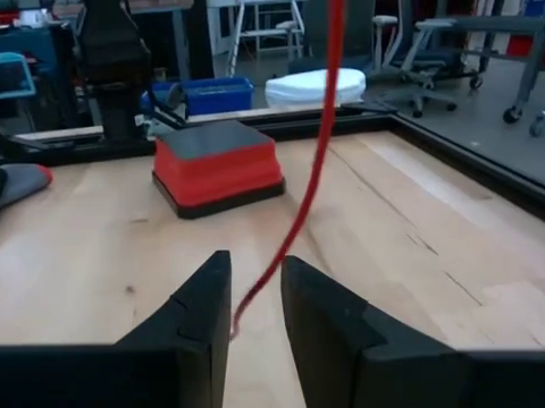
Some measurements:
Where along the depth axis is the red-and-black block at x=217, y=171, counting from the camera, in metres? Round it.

0.33 m

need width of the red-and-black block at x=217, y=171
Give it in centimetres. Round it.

13 cm

